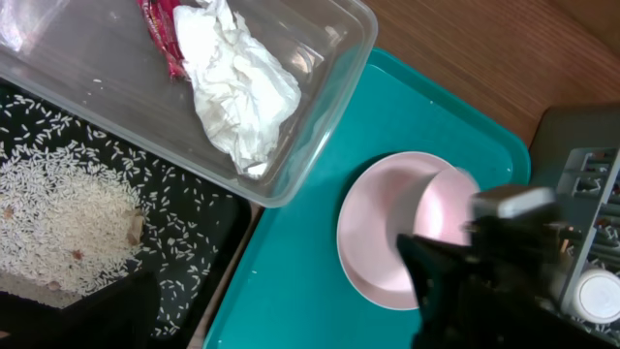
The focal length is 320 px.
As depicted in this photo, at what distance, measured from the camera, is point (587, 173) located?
1.195 feet

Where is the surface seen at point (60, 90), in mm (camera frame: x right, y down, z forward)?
(-232, -79, 287)

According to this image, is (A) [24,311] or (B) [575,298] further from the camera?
(B) [575,298]

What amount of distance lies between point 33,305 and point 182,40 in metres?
0.284

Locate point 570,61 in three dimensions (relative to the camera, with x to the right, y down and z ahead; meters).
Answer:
(0.375, -0.165, 0.451)

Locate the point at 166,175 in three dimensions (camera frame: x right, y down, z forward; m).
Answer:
(-0.148, 0.000, 0.320)

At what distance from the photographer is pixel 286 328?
1.175 feet

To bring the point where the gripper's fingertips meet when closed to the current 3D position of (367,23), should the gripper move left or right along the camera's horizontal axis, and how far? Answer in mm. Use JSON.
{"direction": "right", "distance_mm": 47}

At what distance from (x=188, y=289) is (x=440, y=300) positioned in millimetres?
250

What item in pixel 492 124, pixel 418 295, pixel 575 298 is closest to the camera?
pixel 418 295

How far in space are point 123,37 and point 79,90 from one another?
66mm

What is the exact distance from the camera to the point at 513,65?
0.427m

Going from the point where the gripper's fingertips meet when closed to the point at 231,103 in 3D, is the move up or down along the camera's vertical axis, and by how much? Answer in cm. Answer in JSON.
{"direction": "up", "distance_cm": 10.1}

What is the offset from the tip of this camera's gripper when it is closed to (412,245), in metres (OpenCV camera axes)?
(0.085, 0.025, 0.167)

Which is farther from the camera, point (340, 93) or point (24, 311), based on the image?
point (24, 311)

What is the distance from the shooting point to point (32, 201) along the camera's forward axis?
291 millimetres

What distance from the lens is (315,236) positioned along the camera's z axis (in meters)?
0.362

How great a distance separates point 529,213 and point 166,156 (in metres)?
0.242

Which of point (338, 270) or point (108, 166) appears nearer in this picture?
point (108, 166)

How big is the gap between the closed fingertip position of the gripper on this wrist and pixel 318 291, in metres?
0.288

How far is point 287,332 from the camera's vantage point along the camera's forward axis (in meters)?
0.359

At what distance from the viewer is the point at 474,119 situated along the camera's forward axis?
0.401m

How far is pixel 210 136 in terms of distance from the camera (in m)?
0.296

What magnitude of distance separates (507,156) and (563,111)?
0.319 feet

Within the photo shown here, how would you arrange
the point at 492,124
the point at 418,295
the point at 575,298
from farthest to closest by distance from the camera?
the point at 492,124 > the point at 575,298 > the point at 418,295

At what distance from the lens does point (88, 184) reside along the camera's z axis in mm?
302

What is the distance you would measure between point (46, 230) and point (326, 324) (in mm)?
306
